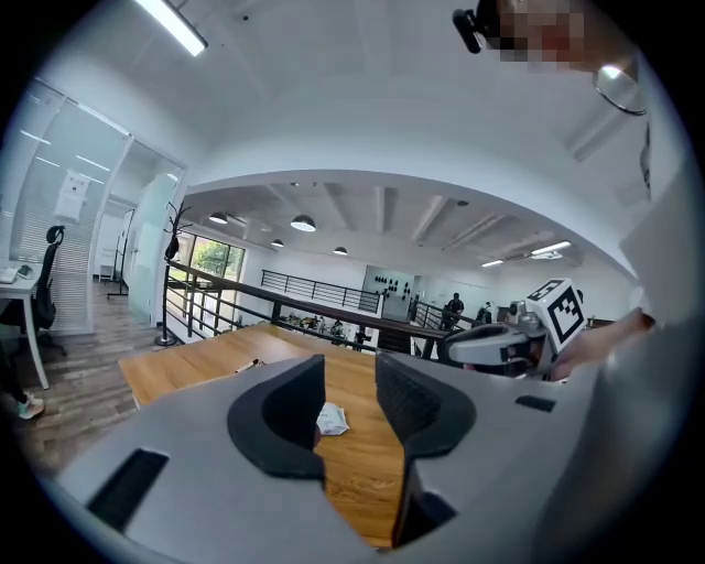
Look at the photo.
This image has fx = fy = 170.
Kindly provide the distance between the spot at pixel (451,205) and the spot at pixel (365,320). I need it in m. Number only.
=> 3.984
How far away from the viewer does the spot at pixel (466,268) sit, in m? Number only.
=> 5.993
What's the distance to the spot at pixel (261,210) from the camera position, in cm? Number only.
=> 534.3
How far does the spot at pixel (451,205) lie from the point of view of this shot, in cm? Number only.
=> 359.1
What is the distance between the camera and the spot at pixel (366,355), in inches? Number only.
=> 41.6
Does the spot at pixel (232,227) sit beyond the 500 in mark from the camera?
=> no
